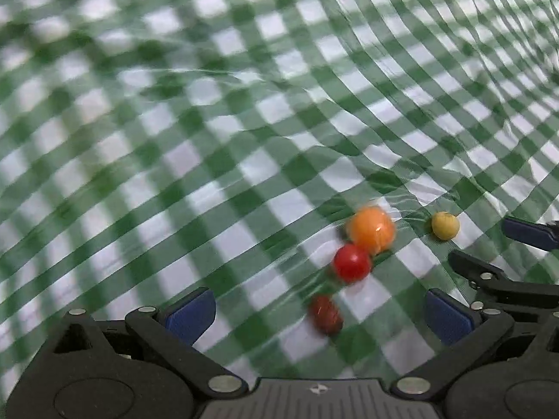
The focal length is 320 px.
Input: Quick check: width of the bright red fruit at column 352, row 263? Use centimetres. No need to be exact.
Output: Approximately 3cm
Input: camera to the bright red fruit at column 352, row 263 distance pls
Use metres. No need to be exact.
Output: Approximately 0.24m
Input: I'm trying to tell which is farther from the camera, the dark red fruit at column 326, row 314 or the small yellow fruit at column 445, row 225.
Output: The small yellow fruit
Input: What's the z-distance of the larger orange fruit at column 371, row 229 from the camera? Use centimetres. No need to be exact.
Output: Approximately 25cm
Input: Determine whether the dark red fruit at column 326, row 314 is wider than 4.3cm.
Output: No
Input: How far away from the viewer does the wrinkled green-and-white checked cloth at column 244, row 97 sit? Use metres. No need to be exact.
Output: Approximately 0.34m
